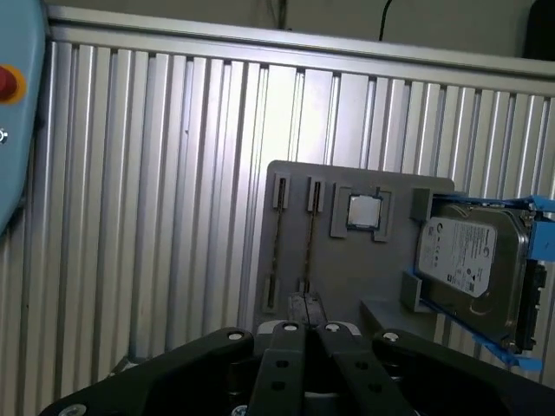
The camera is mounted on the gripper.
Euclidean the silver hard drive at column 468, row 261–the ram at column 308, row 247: 152 mm
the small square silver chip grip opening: 32 mm
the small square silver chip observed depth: 358 mm
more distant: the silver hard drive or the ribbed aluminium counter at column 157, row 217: the ribbed aluminium counter
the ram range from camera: 367 mm
